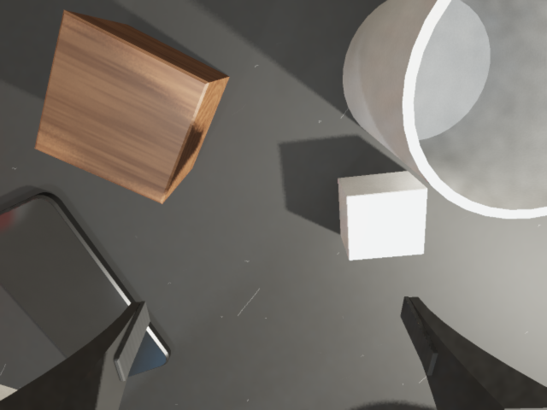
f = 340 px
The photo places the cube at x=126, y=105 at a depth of 14 cm.
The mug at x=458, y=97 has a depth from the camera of 19 cm.
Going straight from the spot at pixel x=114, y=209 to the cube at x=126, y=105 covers 11 cm.
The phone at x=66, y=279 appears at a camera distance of 24 cm.
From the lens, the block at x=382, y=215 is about 19 cm away.
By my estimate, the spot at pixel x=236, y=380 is 29 cm from the camera.
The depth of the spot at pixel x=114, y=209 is 23 cm.
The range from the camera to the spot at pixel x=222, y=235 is 23 cm.
